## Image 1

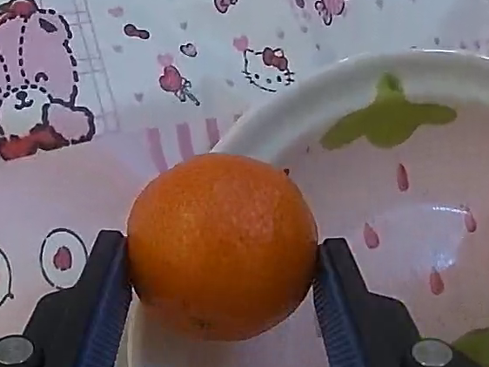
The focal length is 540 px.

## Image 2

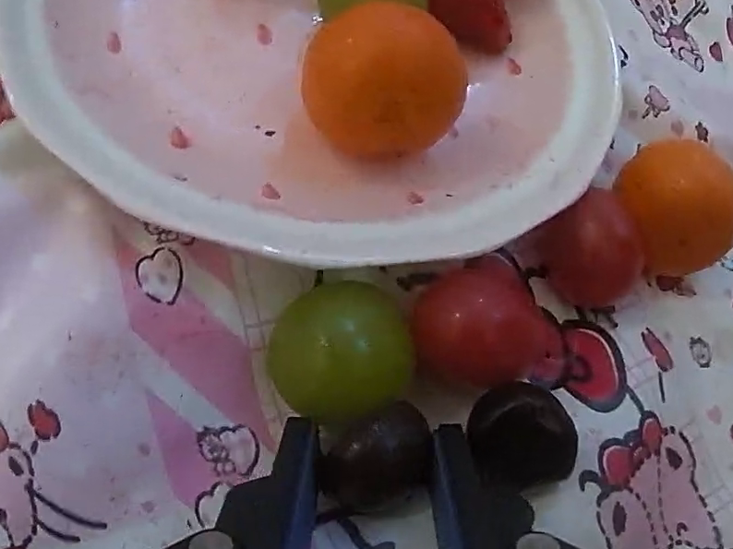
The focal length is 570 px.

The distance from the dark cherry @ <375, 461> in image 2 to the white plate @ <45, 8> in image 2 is 148 millimeters.
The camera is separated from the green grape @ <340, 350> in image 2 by 118 millimeters.
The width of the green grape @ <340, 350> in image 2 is 32 millimeters.
